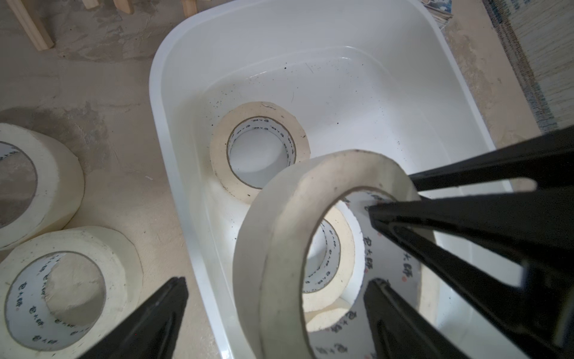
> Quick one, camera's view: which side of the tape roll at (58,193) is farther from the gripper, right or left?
left
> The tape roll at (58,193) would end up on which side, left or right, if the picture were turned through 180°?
right
